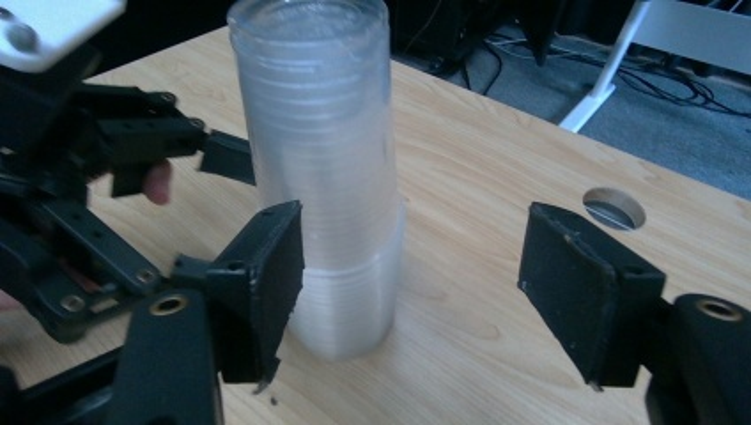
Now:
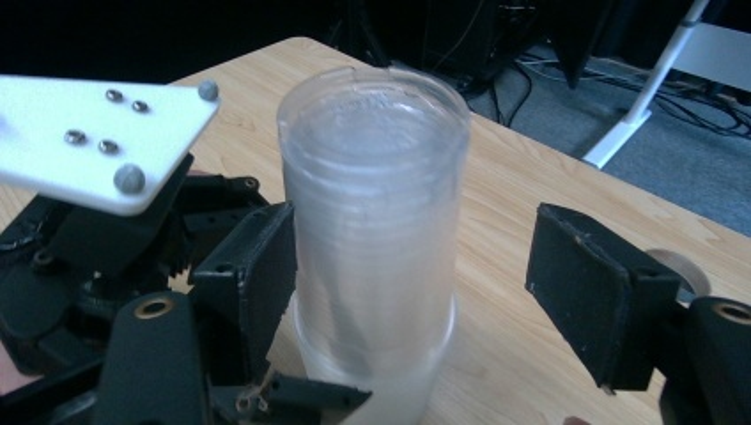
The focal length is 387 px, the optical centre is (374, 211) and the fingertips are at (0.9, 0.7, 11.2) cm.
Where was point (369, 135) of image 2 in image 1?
[305, 26]
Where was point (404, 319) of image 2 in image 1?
[354, 221]
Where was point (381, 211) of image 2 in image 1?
[319, 88]
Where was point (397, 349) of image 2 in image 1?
[348, 251]
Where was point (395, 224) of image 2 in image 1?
[332, 101]
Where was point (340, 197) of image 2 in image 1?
[284, 76]
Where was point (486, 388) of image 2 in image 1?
[446, 309]
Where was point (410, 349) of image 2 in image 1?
[360, 249]
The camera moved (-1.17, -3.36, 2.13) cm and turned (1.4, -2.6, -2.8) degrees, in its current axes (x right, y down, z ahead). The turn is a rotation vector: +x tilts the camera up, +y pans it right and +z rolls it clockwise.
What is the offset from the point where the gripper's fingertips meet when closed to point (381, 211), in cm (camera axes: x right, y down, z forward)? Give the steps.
Match in image 1: (319, 88)
Lens distortion: small
With the camera's turn undone = (319, 88) rotated by (-1.4, 2.6, 2.8) degrees = (343, 97)
Parallax in y = 97 - 211 = -114 px
Pixels from centre = 97 - 211 = -114 px
Depth = (focal length * move down - pixels from centre * move ahead) / parallax = (387 * (-3.36) - (-114) * 2.13) / (-114) = (-1300.32 - (-242.82)) / (-114) = -1057.5 / (-114) = 9.3 cm
Right of the camera = (x - centre x) * depth / focal length = (381 - 374) * 9.3 / 387 = 0.2 cm
Down from the camera = (y - centre y) * depth / focal length = (211 - 211) * 9.3 / 387 = 0.0 cm
From the fingertips = (right, down, depth) - fingertips = (0.2, 0.0, 9.3) - (0.9, 0.7, 11.2) = (-0.7, -0.7, -1.9) cm
If I closed now, would that point be between the fingertips? maybe
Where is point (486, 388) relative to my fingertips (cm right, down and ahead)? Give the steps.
Match in image 1: (446, 309)
Lens distortion: small
With the camera's turn undone = (446, 309) rotated by (-1.4, 2.6, 2.8) degrees = (460, 324)
Parallax in y = 324 - 388 = -64 px
Pixels from centre = 324 - 211 = 113 px
Depth = (focal length * move down - pixels from centre * move ahead) / parallax = (387 * (-3.36) - 113 * 2.13) / (-64) = (-1300.32 - 240.69) / (-64) = -1541.01 / (-64) = 24.1 cm
Right of the camera = (x - centre x) * depth / focal length = (486 - 374) * 24.1 / 387 = 7.0 cm
Down from the camera = (y - centre y) * depth / focal length = (388 - 211) * 24.1 / 387 = 11.0 cm
From the fingertips = (right, down, depth) - fingertips = (7.0, 11.0, 24.1) - (0.9, 0.7, 11.2) = (6.1, 10.3, 12.9) cm
If I closed now, would that point be between the fingertips? no
